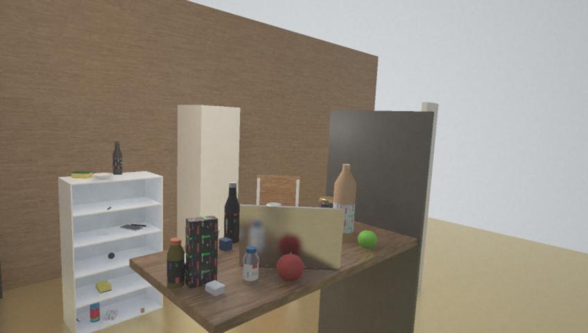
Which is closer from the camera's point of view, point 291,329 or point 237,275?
point 237,275

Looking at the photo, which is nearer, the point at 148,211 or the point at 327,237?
the point at 327,237

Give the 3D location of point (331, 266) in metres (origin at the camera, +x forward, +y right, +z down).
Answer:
(1.171, 0.123, 0.325)

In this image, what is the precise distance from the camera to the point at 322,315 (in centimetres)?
195.9

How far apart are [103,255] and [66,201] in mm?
541

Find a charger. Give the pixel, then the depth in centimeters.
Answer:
(214, 288), 96.5 centimeters

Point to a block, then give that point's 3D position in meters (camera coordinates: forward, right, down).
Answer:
[225,244], at (1.289, -0.244, 0.279)

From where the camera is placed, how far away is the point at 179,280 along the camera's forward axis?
1.004 meters

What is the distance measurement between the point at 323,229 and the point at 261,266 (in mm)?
235

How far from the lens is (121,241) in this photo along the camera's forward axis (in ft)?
8.593

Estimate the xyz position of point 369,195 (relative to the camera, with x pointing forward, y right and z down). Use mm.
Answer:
(1699, 358, 136)

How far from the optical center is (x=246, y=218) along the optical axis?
1130mm

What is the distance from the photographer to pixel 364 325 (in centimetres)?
176.6

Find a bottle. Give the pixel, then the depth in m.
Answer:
(346, 200), 1.423 m

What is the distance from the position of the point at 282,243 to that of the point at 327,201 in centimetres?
43.3

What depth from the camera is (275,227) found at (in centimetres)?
113.8

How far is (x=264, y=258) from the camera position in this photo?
116.1 centimetres

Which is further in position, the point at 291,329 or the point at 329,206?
the point at 291,329

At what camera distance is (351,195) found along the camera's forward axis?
1.427 m

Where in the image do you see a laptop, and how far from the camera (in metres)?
(292, 234), 1.144 metres

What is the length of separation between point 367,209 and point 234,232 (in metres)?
0.668
